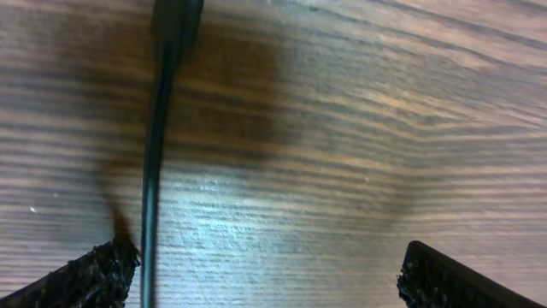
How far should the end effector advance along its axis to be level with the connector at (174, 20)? About 1.1 centimeters, forward only.
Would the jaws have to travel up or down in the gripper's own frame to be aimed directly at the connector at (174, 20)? You'd move up.
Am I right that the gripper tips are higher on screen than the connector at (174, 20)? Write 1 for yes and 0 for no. 0.
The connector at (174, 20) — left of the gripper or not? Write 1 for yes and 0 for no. 1
